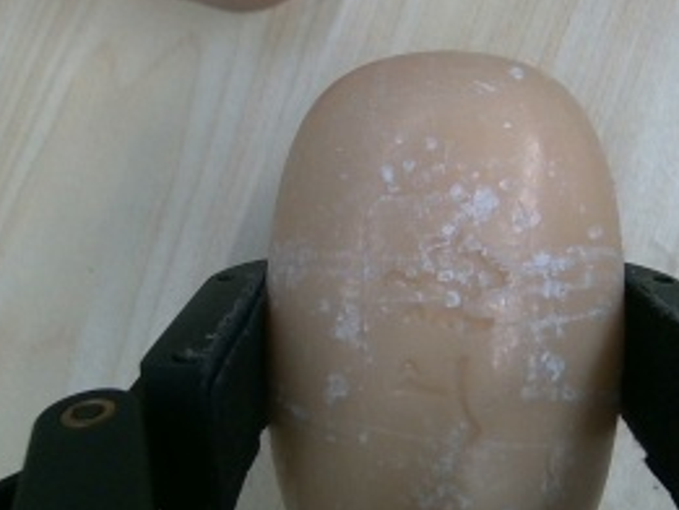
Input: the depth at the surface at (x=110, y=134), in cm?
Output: Looks like 14.9 cm.
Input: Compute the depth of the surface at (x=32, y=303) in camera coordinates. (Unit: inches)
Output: Roughly 5.8 in.
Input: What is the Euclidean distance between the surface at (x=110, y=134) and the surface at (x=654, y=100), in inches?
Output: Straight line: 5.3 in.
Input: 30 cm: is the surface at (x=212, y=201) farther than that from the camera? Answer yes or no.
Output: No.
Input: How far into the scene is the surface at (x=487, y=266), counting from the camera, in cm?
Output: It's 7.2 cm away.
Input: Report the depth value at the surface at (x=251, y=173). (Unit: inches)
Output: Roughly 5.6 in.
